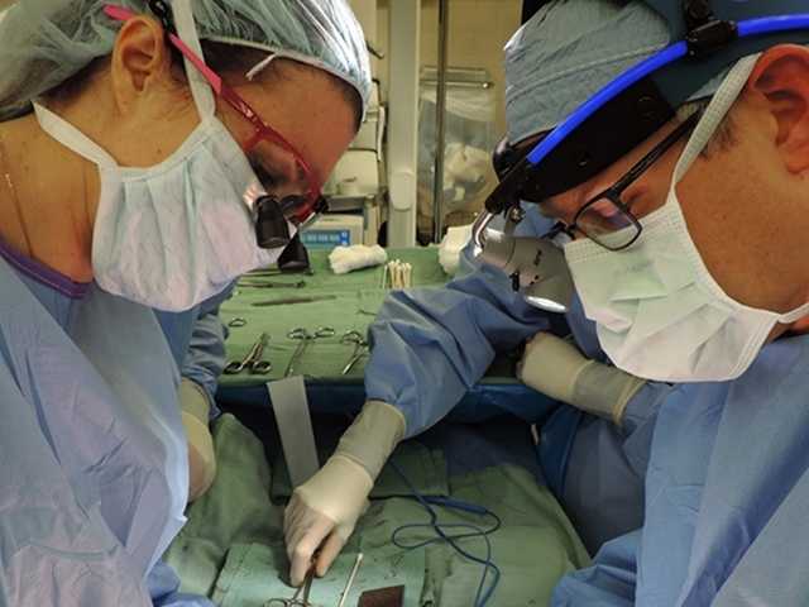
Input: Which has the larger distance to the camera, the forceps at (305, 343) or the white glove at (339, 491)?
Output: The forceps is the more distant one.
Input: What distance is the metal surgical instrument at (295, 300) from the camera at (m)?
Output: The metal surgical instrument at (295, 300) sits about 1.86 metres away.
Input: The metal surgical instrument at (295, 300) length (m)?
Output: I make the metal surgical instrument at (295, 300) about 0.14 metres.
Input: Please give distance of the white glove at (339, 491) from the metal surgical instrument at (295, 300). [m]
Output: ~0.57 metres
